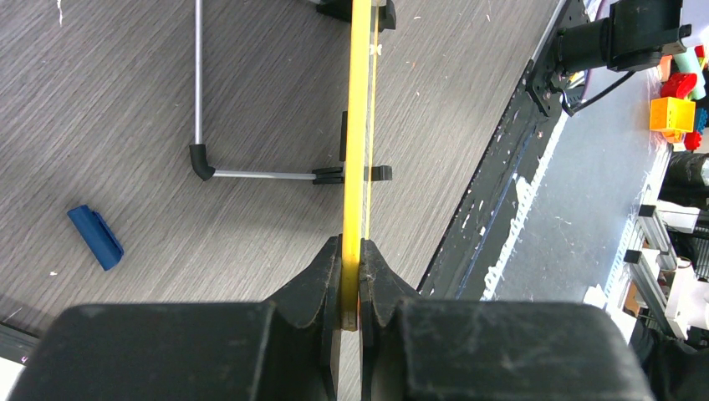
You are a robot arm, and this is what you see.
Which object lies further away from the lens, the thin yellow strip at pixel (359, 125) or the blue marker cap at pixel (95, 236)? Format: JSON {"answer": "blue marker cap"}
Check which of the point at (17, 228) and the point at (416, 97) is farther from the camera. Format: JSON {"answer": "point at (416, 97)"}
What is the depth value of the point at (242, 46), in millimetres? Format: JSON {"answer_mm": 270}
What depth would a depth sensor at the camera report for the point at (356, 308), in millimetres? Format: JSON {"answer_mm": 115}
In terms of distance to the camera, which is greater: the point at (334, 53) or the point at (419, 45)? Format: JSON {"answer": "point at (419, 45)"}
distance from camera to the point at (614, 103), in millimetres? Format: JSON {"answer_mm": 669}
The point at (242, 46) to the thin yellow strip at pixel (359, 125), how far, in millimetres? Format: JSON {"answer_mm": 202}
